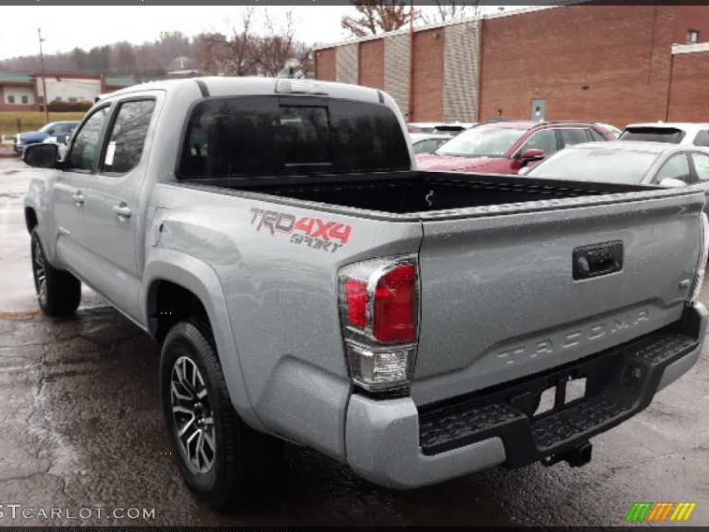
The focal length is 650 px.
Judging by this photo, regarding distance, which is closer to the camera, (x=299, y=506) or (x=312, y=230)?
(x=312, y=230)

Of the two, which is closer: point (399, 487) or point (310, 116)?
point (399, 487)

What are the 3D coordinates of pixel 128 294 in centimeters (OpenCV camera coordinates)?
(-134, 17, 383)

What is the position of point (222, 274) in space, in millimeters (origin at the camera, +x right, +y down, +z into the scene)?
(-560, 36, 2731)

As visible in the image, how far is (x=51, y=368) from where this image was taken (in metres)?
4.90

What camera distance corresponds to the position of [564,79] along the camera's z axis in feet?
103

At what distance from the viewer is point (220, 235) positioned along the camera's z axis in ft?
9.17

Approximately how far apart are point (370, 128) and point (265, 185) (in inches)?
35.9

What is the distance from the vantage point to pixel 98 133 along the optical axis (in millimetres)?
4555

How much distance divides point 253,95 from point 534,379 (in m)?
2.30

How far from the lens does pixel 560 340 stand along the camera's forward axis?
105 inches

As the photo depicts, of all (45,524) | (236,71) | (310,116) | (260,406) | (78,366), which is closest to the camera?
(260,406)

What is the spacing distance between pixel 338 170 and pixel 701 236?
2.10 metres

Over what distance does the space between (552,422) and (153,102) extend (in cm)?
281

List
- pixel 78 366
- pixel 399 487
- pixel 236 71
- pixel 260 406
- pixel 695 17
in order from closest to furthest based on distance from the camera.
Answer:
pixel 399 487 < pixel 260 406 < pixel 78 366 < pixel 695 17 < pixel 236 71

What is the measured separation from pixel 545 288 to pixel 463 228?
1.73ft

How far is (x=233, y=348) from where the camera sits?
2.65 metres

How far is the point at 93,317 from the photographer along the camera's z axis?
6.19m

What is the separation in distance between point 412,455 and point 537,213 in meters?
0.98

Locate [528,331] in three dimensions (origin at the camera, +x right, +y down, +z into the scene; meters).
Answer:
(0.67, 0.25, 2.49)

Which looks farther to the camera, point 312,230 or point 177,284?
point 177,284

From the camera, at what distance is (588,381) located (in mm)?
2931

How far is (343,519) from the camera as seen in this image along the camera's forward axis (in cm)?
308
